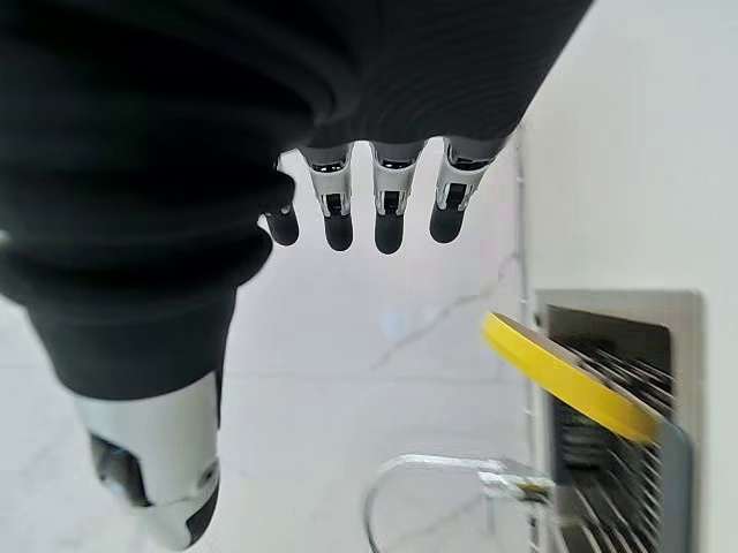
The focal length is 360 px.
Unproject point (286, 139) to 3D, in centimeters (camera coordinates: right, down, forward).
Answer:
(-1.2, -2.7, 6.4)

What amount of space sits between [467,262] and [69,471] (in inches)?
35.81

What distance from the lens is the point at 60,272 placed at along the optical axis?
5.1 cm

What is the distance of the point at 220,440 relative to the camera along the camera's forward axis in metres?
0.756

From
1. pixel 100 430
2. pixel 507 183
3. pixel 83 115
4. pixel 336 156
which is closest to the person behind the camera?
pixel 83 115

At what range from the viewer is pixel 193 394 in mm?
67

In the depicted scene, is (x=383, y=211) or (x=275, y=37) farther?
(x=383, y=211)

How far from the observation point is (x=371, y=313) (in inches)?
27.11

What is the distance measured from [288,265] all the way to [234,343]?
196mm

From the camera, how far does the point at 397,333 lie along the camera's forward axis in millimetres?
682

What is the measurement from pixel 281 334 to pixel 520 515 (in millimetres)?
519

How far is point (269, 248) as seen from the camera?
0.075 metres

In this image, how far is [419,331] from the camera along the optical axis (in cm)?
67.5

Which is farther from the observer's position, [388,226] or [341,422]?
[341,422]

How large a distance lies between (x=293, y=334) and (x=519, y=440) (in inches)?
17.99

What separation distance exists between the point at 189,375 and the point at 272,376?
2.265 ft

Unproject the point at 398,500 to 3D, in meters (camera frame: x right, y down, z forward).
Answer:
(0.087, 0.390, 0.693)

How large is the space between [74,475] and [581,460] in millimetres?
933

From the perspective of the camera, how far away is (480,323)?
2.148 ft

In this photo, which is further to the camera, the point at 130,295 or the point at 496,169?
the point at 496,169

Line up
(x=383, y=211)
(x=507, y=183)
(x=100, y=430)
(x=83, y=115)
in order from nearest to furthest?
(x=83, y=115) < (x=100, y=430) < (x=383, y=211) < (x=507, y=183)

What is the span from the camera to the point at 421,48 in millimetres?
61

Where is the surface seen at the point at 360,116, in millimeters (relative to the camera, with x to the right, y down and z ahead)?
(2, -39, 81)
